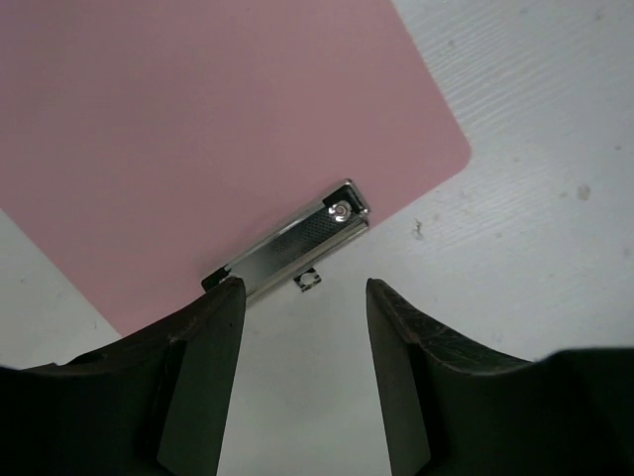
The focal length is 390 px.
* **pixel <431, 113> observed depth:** 0.19 m
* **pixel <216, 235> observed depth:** 0.21 m
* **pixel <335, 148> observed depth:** 0.19 m
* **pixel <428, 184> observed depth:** 0.20 m
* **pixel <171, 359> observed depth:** 0.08 m
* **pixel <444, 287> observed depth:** 0.22 m
